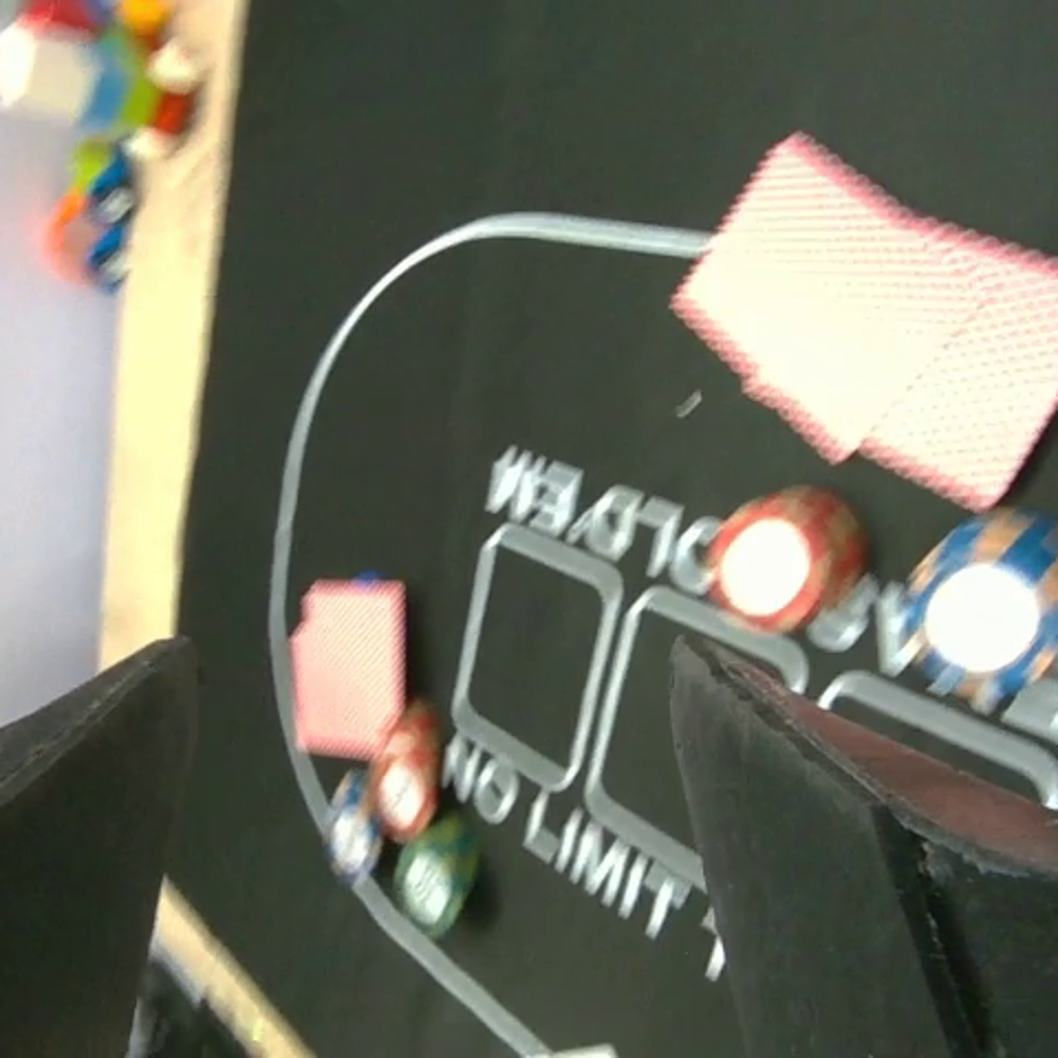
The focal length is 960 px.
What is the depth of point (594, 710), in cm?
38.2
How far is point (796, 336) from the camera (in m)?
0.308
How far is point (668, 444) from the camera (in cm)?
34.9
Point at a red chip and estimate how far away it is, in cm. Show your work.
Pixel: (787, 556)
Edge pixels: (719, 602), (850, 512)
Apparent size = √((850 − 719)² + (602 − 512)²) = 159 px
True size ≈ 4.9 cm
Distance = focal length × true size / apparent size = 960 × 4.9 / 159 = 29.6 cm
